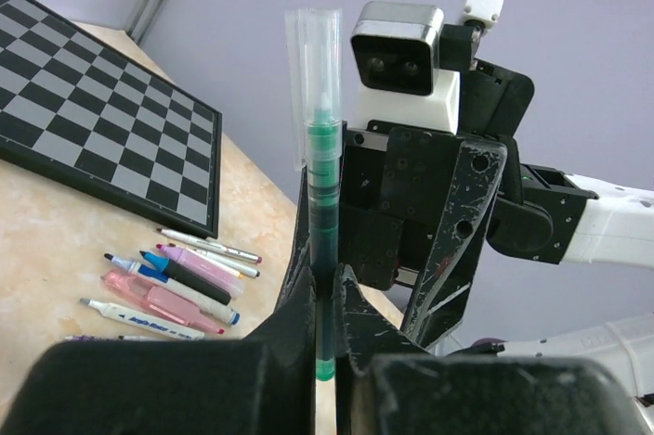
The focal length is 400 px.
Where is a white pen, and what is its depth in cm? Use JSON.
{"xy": [181, 236], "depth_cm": 44.1}
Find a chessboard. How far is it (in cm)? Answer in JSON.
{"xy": [42, 97], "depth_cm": 42.1}
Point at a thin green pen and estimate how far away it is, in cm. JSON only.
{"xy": [312, 23], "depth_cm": 10.8}
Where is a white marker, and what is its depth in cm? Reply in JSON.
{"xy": [112, 311], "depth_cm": 32.7}
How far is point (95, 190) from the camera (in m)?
0.39
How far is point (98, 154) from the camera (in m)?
0.42
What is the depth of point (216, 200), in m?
0.51
